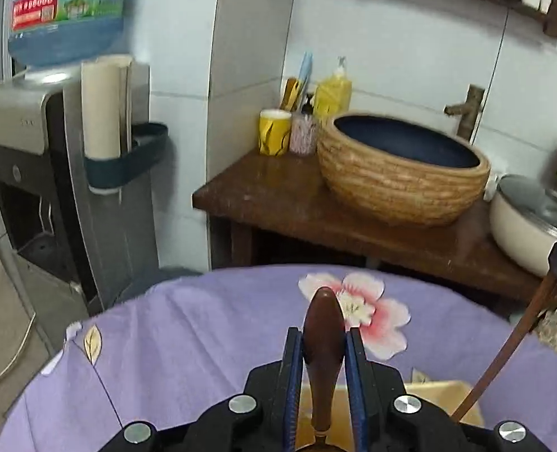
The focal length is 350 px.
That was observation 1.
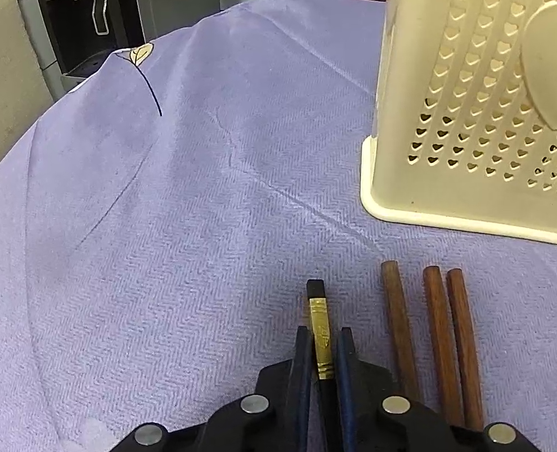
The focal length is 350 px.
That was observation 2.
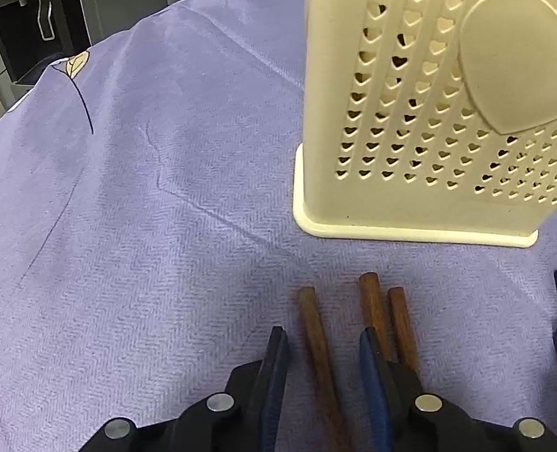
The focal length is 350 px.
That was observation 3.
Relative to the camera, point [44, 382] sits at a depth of eleven centimetres.
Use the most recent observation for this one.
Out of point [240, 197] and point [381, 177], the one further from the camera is point [240, 197].
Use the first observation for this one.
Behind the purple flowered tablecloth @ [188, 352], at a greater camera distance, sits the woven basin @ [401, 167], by nineteen centimetres.
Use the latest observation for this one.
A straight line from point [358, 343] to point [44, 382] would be fourteen centimetres long.
